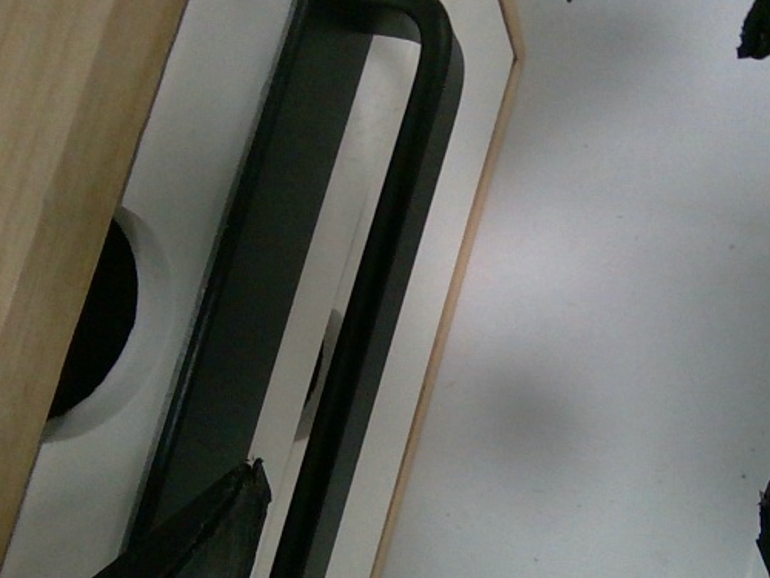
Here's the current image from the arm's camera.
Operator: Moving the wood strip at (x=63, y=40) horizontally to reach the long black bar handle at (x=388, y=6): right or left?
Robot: Right
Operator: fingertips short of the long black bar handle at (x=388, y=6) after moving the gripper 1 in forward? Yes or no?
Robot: Yes
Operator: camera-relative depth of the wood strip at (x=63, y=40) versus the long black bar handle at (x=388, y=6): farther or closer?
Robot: Closer
